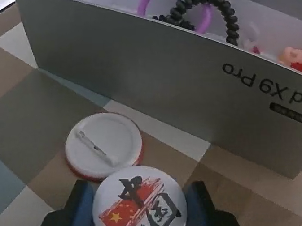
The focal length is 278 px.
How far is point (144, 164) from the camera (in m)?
0.137
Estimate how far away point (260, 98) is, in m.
0.104
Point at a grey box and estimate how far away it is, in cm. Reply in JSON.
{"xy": [179, 74], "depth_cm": 11.9}
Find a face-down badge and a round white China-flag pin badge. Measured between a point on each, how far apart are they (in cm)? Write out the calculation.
Face-down badge: at (100, 144), depth ~ 14.1 cm
Round white China-flag pin badge: at (139, 214), depth ~ 11.2 cm
Difference in the image plane ~ 3.4 cm
Depth difference = 14.1 - 11.2 = 2.9 cm
Straight-line distance = sqrt(difference in the image plane**2 + depth difference**2) = sqrt(3.4**2 + 2.9**2) = 4.5 cm
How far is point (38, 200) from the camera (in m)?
0.124
